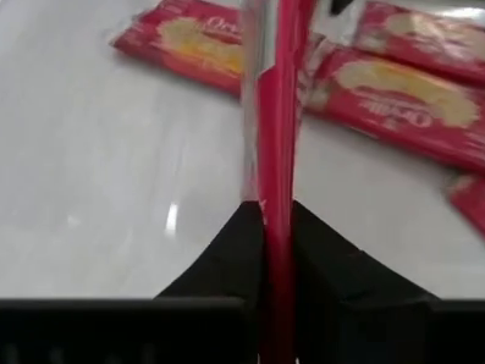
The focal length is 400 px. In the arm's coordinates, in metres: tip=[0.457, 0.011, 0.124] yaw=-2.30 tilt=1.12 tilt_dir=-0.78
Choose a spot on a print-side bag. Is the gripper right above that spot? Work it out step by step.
Print-side bag: pixel (276, 92)
Where the gripper would land: (269, 224)
Offset right in the picture ≈ -0.001 m
Offset up in the picture ≈ 0.023 m
Picture right, in the arm's axes = (cos(yaw), sin(yaw)) = (cos(-2.30), sin(-2.30)) = (-0.666, -0.746)
Picture up, in the arm's axes = (-sin(yaw), cos(yaw)) = (0.746, -0.666)
Move = offset right × picture right + offset up × picture up = -0.001 × (-0.666, -0.746) + 0.023 × (0.746, -0.666) = (0.018, -0.015) m
Target = tip + move = (0.457, 0.011) + (0.018, -0.015) = (0.475, -0.004) m
Distance to move = √(0.018² + (-0.015)²) = 0.023 m
Lined up (within 0.02 m)? 0.023 ≥ 0.02, so no
